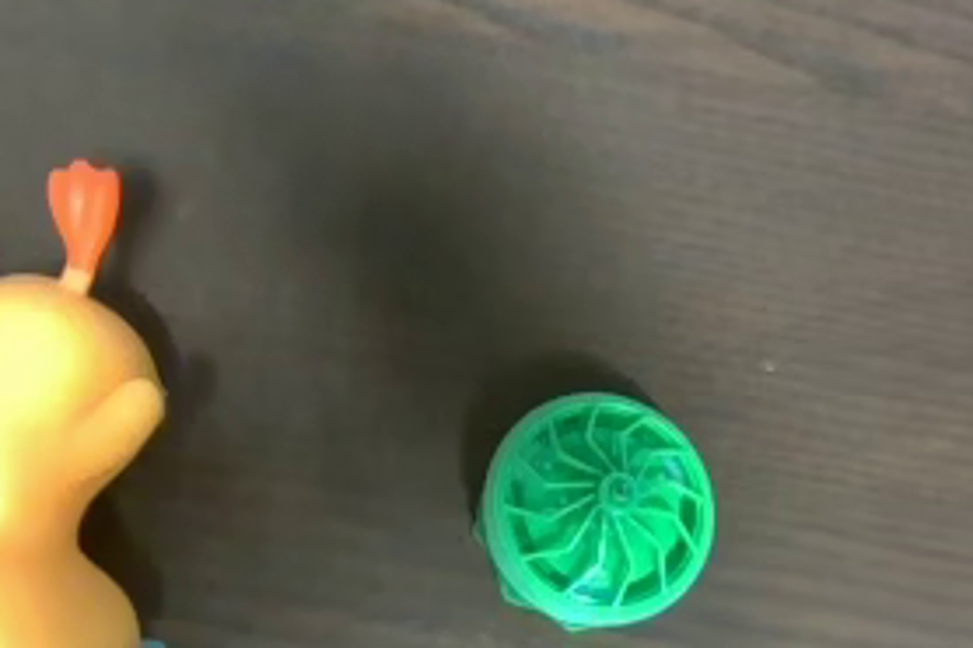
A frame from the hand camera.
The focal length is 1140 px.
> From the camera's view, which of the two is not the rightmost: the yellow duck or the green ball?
the yellow duck
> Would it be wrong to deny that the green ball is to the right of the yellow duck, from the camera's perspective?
yes
